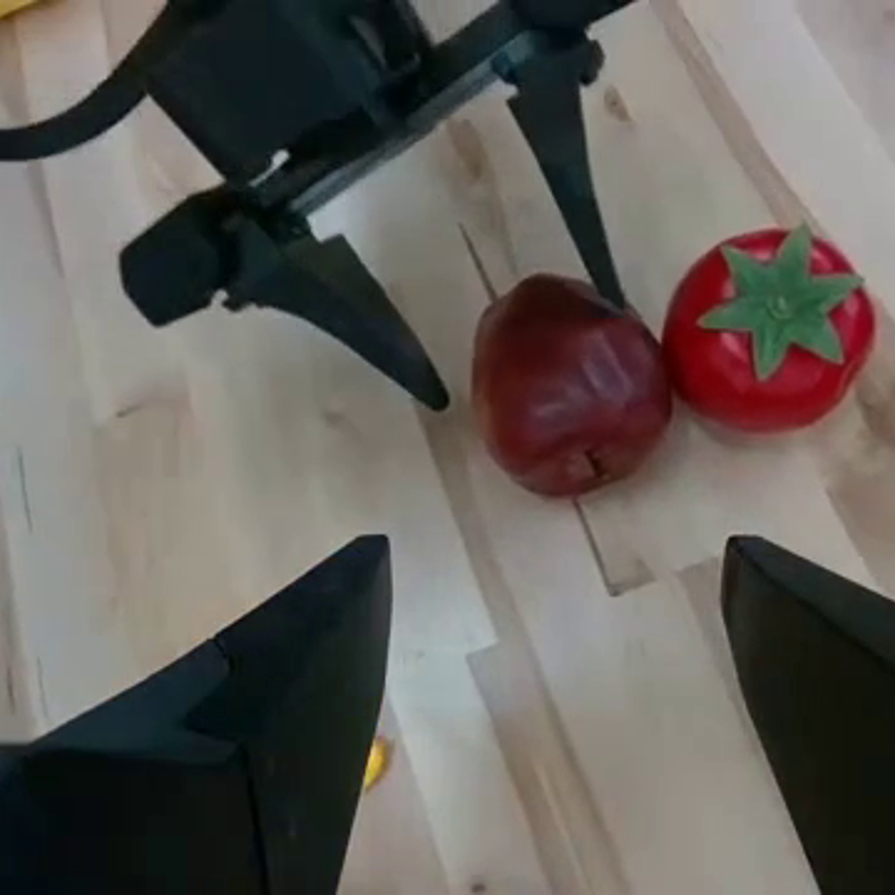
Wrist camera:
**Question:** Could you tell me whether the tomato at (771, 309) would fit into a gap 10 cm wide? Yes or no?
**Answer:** yes

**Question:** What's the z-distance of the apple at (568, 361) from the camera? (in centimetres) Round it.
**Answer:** That's 26 cm.

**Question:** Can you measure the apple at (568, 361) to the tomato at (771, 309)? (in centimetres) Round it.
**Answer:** About 7 cm.

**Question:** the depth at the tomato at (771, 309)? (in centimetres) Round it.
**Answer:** It's about 25 cm away.

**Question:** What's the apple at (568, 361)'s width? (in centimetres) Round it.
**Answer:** It's about 6 cm across.

